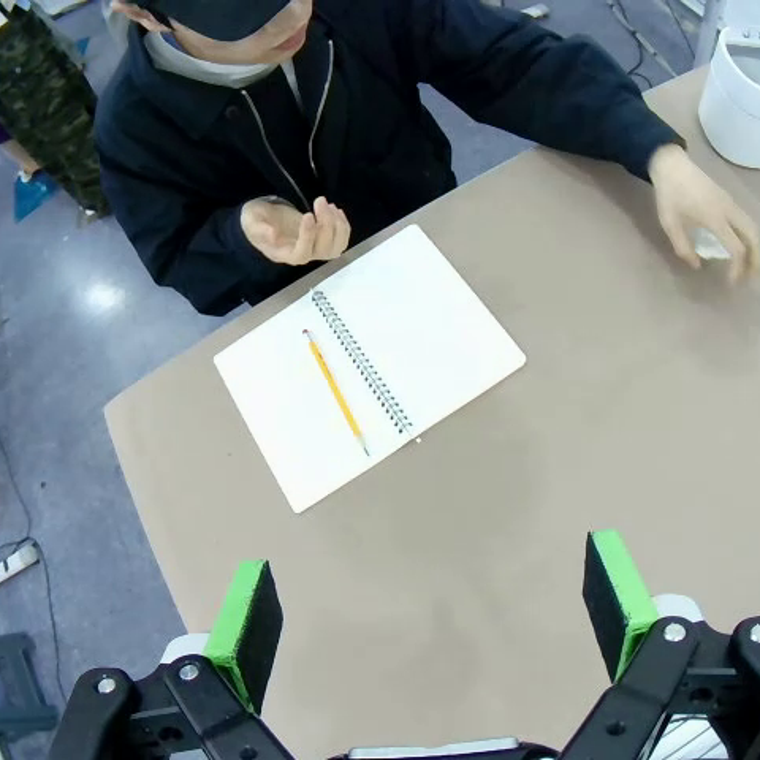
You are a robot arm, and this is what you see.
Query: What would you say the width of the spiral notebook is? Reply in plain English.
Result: Edge to edge, the spiral notebook spans 0.277 metres.
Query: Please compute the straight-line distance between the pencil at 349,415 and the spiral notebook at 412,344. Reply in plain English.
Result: The distance from the pencil at 349,415 to the spiral notebook at 412,344 is 0.099 metres.
